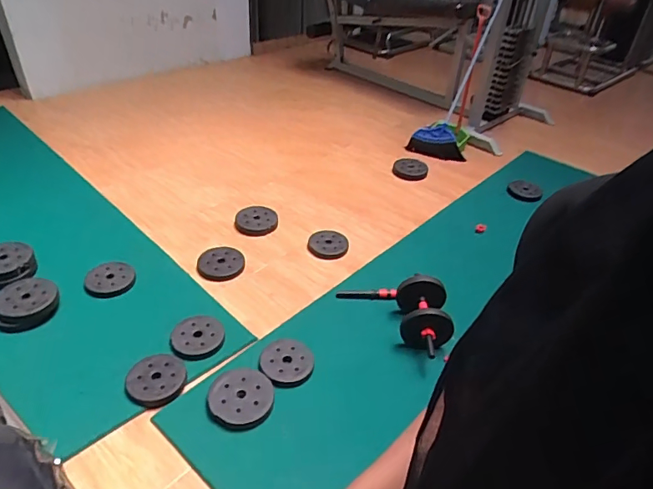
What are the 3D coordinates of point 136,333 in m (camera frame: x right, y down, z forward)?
(-0.647, 0.303, 1.639)

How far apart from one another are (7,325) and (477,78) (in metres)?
2.19

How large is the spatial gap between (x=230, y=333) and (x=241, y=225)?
568 millimetres

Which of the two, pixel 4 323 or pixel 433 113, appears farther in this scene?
pixel 433 113

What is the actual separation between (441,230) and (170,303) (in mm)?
1113

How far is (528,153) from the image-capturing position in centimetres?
249.1

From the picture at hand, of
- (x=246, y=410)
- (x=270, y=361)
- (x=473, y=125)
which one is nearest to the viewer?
(x=246, y=410)

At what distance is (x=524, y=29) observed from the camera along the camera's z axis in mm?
2228

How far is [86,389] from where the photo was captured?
155.2 centimetres

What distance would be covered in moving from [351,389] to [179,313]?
0.66 metres

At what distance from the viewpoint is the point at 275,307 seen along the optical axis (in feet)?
5.63

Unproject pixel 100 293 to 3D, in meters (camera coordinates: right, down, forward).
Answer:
(-0.804, 0.174, 1.713)

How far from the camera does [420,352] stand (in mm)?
1569

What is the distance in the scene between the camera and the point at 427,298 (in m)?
1.58

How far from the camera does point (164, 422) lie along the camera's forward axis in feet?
4.42

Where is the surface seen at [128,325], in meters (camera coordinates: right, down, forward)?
(-0.681, 0.277, 1.654)

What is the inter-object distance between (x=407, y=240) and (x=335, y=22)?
52.12 inches

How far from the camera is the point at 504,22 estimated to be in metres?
2.11

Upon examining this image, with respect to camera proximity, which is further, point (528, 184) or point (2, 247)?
point (528, 184)

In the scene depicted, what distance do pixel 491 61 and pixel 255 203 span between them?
50.86 inches

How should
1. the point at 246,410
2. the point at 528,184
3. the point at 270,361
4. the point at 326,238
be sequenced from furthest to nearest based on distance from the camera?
the point at 528,184 > the point at 326,238 > the point at 270,361 > the point at 246,410

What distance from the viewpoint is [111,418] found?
1542 millimetres
